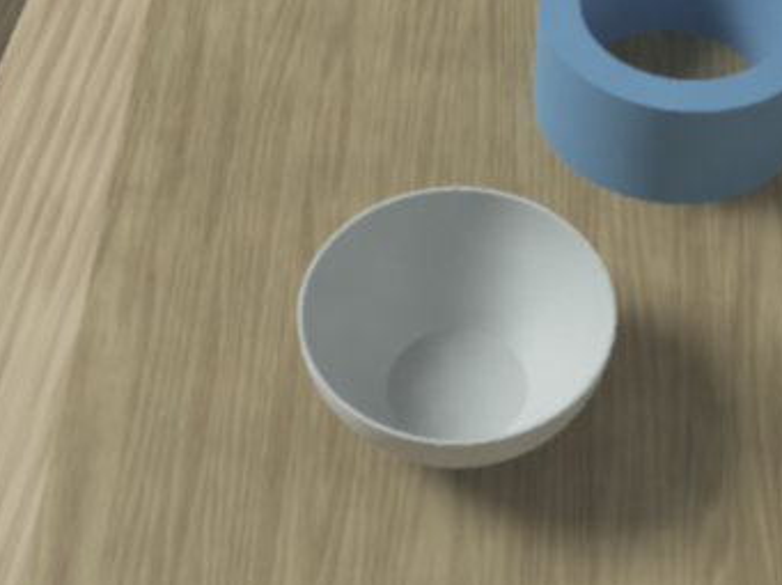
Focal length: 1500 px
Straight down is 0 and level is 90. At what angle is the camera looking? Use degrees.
37
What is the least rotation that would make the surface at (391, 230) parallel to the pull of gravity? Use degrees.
13
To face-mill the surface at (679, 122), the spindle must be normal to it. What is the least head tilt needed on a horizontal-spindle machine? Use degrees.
1
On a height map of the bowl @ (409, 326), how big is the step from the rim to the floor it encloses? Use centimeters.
4.4
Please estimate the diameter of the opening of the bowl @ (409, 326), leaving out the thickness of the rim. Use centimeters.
9.7
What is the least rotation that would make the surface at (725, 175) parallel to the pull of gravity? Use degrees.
0
